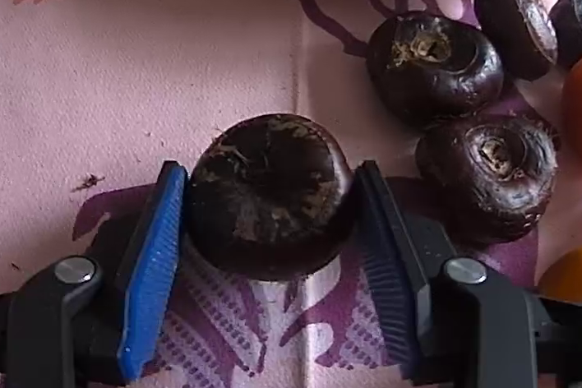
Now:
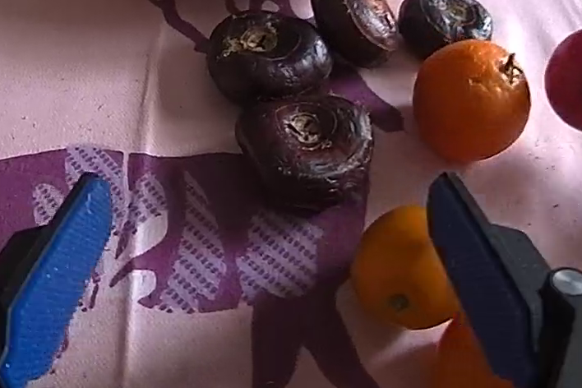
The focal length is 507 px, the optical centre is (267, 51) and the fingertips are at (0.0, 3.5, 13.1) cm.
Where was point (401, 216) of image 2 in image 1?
out of view
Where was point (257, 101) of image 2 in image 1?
[436, 120]
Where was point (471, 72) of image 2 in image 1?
out of view
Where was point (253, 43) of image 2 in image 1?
[424, 51]
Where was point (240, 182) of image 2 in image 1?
[416, 213]
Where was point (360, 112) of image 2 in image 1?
[544, 135]
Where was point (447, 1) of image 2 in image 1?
out of view
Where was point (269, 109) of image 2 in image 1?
[458, 133]
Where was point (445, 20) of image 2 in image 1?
out of view
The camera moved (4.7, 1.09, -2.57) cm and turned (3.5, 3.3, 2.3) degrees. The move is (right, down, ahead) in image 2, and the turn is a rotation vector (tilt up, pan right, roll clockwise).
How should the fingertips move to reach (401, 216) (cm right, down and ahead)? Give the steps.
Same point in image 1: out of view, so can't triangulate
Estimated depth: about 12.6 cm
Right of the camera: about 3.5 cm
Down from the camera: about 4.4 cm
From the fingertips = (right, down, depth) - fingertips = (3.5, 4.4, 12.6) - (0.0, 3.5, 13.1) = (3.5, 0.9, -0.5) cm
Would closing now pinch that exact spot? maybe
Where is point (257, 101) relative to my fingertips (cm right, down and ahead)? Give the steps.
Same point in image 1: (436, 120)
Lens distortion: small
Without the rotation = (436, 120) rotated by (-3.5, -3.3, -2.3) degrees = (409, 144)
Disparity in x = 409 - 257 = 152 px
Pixels from centre = 409 - 267 = 142 px
Depth = (focal length * move right - pixels from centre * move ahead) / disparity = (507 * 4.7 - 142 * (-2.57)) / 152 = (2382.9 - (-364.94)) / 152 = 2747.84 / 152 = 18.1 cm
Right of the camera = (x - centre x) * depth / focal length = (257 - 267) * 18.1 / 507 = -0.4 cm
Down from the camera = (y - centre y) * depth / focal length = (101 - 51) * 18.1 / 507 = 1.8 cm
From the fingertips = (right, down, depth) - fingertips = (-0.4, 1.8, 18.1) - (0.0, 3.5, 13.1) = (-0.4, -1.7, 5.0) cm
Would closing now pinch that exact spot? no
